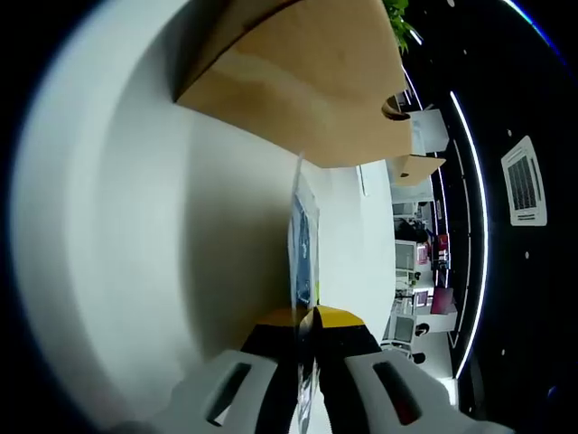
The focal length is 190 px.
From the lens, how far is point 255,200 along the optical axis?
112 mm

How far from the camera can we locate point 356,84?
0.212ft

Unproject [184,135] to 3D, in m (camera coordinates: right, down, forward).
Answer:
(-0.056, -0.042, 0.072)

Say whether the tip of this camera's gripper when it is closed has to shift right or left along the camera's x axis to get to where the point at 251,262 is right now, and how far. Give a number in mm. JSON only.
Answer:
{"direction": "left", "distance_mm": 40}

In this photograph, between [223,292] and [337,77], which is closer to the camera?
[337,77]

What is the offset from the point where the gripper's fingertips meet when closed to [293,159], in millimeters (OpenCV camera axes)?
(-18, -107, 23)

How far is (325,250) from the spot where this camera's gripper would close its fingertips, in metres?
0.07

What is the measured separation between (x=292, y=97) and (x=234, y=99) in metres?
0.03

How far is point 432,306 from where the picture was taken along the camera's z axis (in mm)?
2283

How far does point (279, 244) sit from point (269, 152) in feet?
0.21

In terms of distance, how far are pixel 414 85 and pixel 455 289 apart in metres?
5.89

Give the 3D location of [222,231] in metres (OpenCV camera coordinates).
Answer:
(-0.040, 0.005, 0.091)

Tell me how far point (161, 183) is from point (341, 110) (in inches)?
3.72

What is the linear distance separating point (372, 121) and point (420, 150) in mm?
1064

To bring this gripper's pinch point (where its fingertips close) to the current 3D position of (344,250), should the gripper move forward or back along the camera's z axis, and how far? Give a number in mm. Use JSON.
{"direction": "forward", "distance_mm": 107}

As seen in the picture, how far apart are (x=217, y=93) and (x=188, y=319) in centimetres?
10.3

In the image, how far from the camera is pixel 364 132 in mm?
112

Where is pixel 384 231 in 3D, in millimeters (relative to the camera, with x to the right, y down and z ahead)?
(253, 28, 545)

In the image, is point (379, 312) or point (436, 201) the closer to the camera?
point (379, 312)

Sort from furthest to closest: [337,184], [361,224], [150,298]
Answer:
[361,224], [337,184], [150,298]

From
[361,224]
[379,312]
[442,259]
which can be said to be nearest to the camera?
[361,224]

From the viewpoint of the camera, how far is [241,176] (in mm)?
104

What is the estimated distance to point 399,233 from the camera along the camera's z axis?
2.29 meters

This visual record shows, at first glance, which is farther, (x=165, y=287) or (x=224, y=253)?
(x=224, y=253)

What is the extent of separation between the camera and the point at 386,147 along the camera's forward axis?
13.3cm

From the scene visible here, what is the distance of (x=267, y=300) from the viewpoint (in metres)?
0.11

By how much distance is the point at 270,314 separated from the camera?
0.316ft
